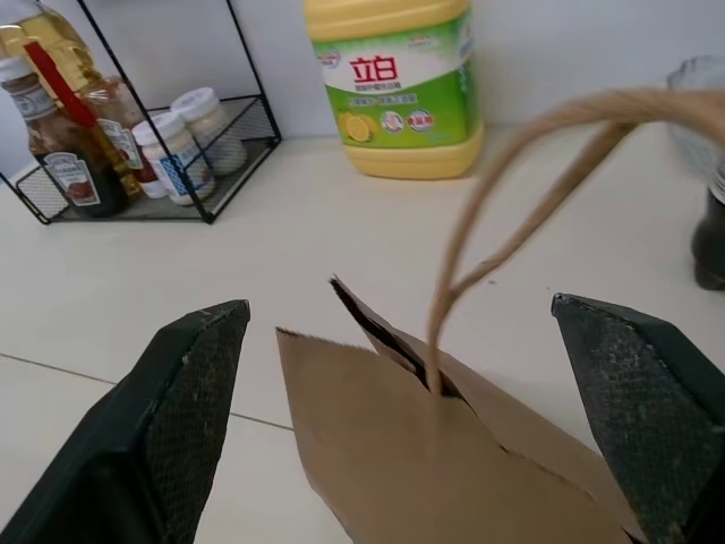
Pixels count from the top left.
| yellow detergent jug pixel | column 397, row 85 |
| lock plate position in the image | no lock plate visible |
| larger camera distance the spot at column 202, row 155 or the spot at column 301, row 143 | the spot at column 301, row 143 |
